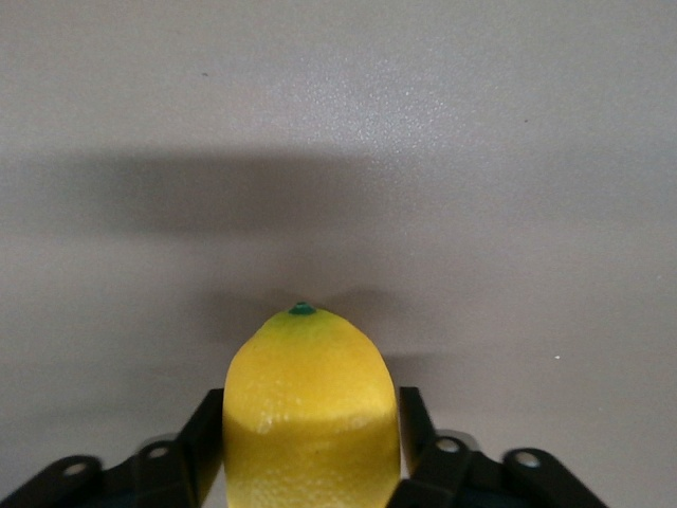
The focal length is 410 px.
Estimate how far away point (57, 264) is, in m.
0.152
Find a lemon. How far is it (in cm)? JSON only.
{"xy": [311, 436], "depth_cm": 11.2}
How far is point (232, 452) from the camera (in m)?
0.122
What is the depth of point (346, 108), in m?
0.146
